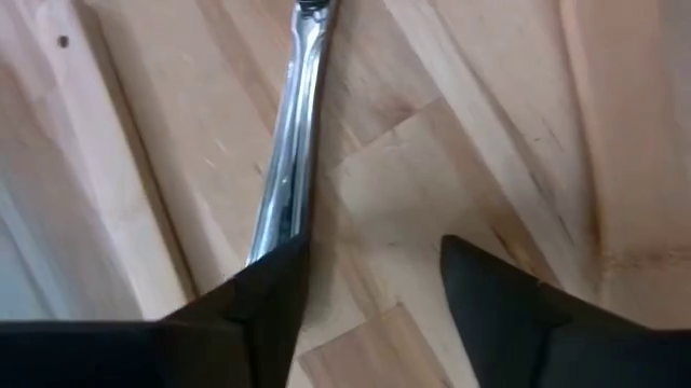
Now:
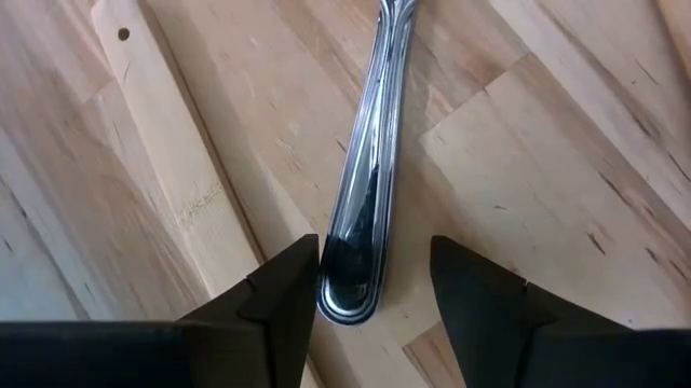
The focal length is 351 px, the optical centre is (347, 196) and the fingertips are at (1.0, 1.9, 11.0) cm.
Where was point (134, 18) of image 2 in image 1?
[73, 28]
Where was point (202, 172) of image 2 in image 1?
[130, 184]
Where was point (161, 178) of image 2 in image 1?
[95, 183]
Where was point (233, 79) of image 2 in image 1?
[167, 94]
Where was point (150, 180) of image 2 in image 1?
[87, 181]
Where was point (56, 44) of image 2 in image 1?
[12, 40]
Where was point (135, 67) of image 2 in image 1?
[75, 75]
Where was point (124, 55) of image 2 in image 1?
[64, 62]
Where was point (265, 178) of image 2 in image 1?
[190, 191]
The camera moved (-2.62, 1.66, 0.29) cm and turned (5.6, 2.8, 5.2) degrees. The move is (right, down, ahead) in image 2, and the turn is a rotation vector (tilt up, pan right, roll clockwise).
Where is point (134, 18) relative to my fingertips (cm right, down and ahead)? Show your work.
In image 1: (73, 28)
Lens distortion: small
With the camera's turn undone = (73, 28) rotated by (-5.6, -2.8, -5.2) degrees = (43, 88)
Shift in x = 43 - 134 = -91 px
Pixels from centre = 43 - 347 = -304 px
Depth = (focal length · move right - pixels from centre · move ahead) / shift = (351 · (-2.62) - (-304) · 0.29) / (-91) = (-919.62 - (-88.16)) / (-91) = -831.46 / (-91) = 9.1 cm
Right of the camera = (x - centre x) · depth / focal length = (134 - 347) · 9.1 / 351 = -5.5 cm
Down from the camera = (y - centre y) · depth / focal length = (18 - 196) · 9.1 / 351 = -4.6 cm
Offset = (right, down, depth) - fingertips = (-5.5, -4.6, 9.1) - (1.0, 1.9, 11.0) = (-6.5, -6.5, -1.9) cm
Between the fingers? no
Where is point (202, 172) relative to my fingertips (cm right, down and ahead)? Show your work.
In image 1: (130, 184)
Lens distortion: small
With the camera's turn undone = (130, 184) rotated by (-5.6, -2.8, -5.2) degrees = (106, 240)
Shift in x = 106 - 202 = -96 px
Pixels from centre = 106 - 347 = -241 px
Depth = (focal length · move right - pixels from centre · move ahead) / shift = (351 · (-2.62) - (-241) · 0.29) / (-96) = (-919.62 - (-69.89)) / (-96) = -849.73 / (-96) = 8.9 cm
Right of the camera = (x - centre x) · depth / focal length = (202 - 347) · 8.9 / 351 = -3.7 cm
Down from the camera = (y - centre y) · depth / focal length = (172 - 196) · 8.9 / 351 = -0.6 cm
Offset = (right, down, depth) - fingertips = (-3.7, -0.6, 8.9) - (1.0, 1.9, 11.0) = (-4.7, -2.5, -2.1) cm
Between the fingers? no
